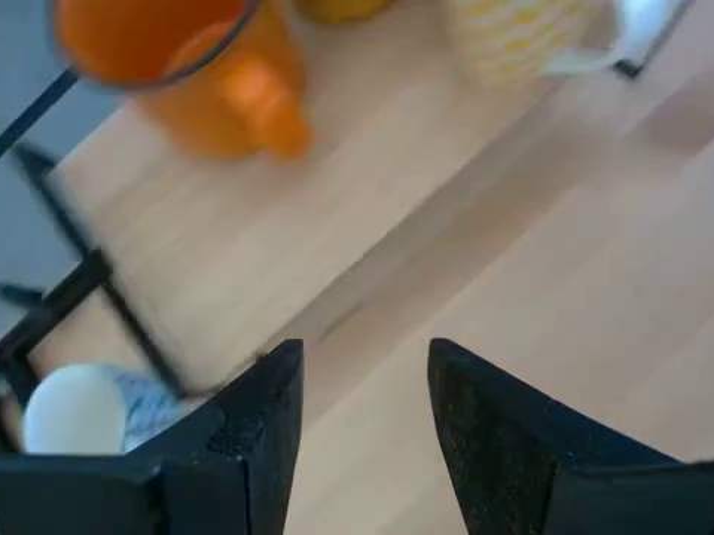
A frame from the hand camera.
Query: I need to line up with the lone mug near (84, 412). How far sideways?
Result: 17.6 centimetres left, more or less.
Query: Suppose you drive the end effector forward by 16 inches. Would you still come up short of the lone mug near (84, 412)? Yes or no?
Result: No.
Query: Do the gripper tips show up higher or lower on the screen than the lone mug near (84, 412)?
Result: The gripper tips are higher in the camera image.
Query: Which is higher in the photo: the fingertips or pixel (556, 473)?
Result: The fingertips are higher in the photo.
